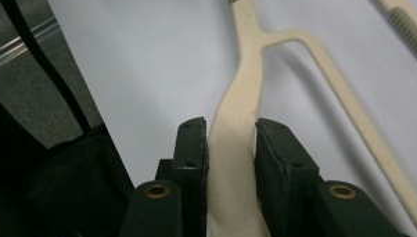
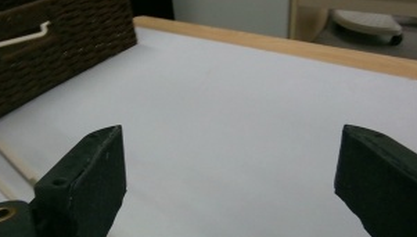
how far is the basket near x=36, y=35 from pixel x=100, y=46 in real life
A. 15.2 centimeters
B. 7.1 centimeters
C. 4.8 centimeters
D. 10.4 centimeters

D

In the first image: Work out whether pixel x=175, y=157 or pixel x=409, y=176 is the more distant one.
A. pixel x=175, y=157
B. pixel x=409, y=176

B

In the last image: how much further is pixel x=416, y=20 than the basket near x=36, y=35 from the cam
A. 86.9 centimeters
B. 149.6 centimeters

B

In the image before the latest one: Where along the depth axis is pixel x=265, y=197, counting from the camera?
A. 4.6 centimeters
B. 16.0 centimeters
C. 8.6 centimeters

C

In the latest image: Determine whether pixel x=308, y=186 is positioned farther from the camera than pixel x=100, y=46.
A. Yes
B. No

B

